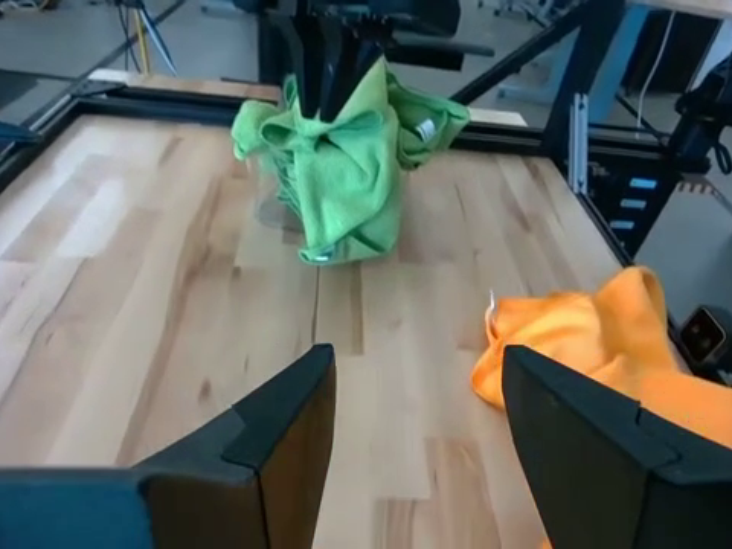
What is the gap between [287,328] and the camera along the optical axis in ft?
1.49

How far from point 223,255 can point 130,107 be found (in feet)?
1.21

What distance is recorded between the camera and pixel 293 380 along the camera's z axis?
0.283 feet

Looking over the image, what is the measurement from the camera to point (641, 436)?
64mm

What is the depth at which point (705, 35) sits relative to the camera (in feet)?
11.38

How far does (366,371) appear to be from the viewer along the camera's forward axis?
1.400 feet

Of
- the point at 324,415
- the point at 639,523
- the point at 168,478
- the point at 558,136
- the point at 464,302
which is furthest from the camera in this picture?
the point at 558,136

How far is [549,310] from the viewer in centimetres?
44.1

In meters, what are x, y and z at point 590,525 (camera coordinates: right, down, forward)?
(0.033, 0.037, 0.070)

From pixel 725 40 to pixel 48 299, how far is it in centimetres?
451.3

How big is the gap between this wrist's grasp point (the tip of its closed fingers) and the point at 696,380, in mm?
276

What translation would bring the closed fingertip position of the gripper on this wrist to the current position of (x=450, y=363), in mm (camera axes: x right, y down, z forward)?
(64, 60, 334)

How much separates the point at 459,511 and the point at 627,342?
0.23m

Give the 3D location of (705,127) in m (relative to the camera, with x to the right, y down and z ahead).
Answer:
(0.552, -0.239, 0.787)

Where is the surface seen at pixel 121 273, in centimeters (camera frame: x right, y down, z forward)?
(-23.8, -0.1, 48.5)

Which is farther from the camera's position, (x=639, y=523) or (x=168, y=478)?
(x=639, y=523)

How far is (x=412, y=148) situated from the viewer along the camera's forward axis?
51.0cm

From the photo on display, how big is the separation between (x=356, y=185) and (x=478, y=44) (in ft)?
2.47

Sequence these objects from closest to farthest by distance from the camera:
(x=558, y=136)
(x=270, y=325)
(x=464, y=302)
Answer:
(x=270, y=325)
(x=464, y=302)
(x=558, y=136)

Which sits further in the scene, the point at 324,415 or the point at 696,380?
the point at 696,380

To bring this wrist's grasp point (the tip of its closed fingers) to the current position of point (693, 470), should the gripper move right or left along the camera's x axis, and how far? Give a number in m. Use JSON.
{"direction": "right", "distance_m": 0.026}

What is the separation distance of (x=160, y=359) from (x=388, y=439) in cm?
19.9

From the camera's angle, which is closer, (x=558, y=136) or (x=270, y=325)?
(x=270, y=325)

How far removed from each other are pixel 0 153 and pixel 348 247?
0.47 meters

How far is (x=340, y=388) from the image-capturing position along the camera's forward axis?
0.41 m

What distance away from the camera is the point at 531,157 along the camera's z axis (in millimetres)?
800

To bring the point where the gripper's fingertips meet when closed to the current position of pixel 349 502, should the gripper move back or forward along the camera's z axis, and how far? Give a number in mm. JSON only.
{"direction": "forward", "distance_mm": 229}
